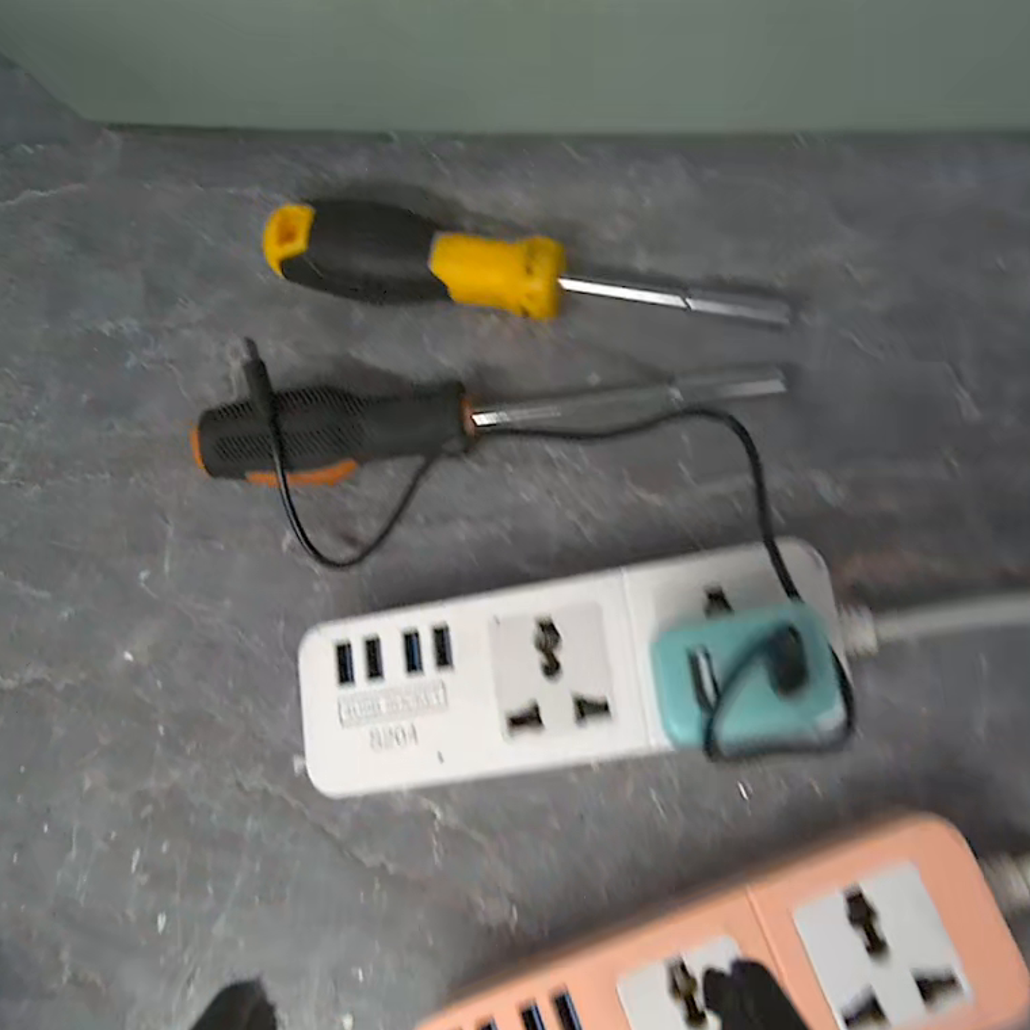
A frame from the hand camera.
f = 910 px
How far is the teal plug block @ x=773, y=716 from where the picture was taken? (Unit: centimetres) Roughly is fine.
It's roughly 21cm from the lens.

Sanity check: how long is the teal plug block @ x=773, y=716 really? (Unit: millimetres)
42mm end to end.

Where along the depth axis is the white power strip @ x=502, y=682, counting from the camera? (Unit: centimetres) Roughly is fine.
Approximately 27cm.

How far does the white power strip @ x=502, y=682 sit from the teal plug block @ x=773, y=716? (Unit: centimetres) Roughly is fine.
About 8cm.

